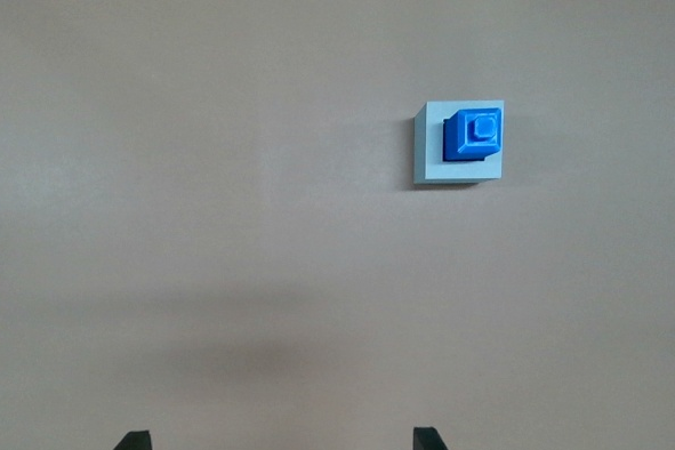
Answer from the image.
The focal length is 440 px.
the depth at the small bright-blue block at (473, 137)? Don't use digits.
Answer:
Eighteen inches.
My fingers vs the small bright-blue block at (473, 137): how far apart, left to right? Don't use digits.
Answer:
Right seven inches.
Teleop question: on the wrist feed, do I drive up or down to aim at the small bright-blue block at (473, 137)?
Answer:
Up.
